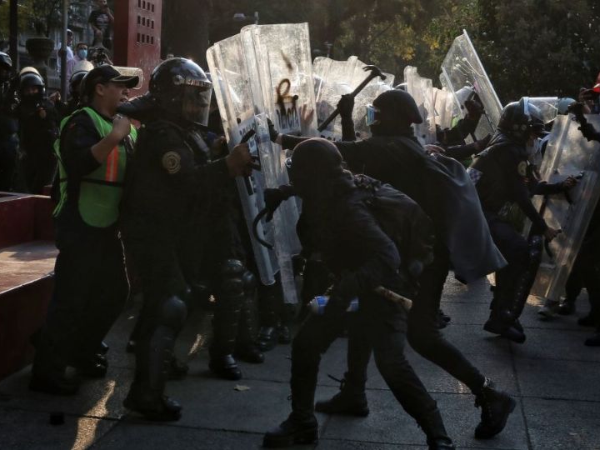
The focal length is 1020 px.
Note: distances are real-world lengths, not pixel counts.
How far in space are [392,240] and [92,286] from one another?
6.61 ft

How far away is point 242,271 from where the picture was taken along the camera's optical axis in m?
6.61

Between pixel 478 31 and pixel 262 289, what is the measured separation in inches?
385

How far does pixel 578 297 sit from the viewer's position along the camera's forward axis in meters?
9.78

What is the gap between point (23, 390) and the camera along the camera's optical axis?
5883 mm

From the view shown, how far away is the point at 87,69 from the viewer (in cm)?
905

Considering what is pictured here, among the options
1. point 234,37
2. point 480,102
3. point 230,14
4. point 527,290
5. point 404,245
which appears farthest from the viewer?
point 230,14

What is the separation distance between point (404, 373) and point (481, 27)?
11811mm

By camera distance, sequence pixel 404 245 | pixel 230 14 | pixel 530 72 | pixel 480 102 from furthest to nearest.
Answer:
1. pixel 230 14
2. pixel 530 72
3. pixel 480 102
4. pixel 404 245

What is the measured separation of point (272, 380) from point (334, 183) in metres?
1.98

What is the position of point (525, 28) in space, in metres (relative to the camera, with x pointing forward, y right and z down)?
(14.82, 3.25, -2.83)

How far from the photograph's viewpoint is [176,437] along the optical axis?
17.2ft

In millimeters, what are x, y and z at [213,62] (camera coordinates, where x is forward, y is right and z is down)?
(6708, -565, -1068)

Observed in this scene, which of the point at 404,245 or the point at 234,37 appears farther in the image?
the point at 234,37

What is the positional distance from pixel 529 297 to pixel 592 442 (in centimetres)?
434

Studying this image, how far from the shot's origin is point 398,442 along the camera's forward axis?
5327 millimetres

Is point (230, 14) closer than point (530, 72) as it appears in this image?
No

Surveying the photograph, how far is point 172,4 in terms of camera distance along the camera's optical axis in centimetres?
1607

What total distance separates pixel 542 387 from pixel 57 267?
313 centimetres

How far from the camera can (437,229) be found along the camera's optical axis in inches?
222

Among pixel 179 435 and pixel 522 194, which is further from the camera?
pixel 522 194

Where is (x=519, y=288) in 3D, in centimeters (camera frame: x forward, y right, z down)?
(780, 167, 48)

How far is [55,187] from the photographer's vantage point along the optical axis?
246 inches
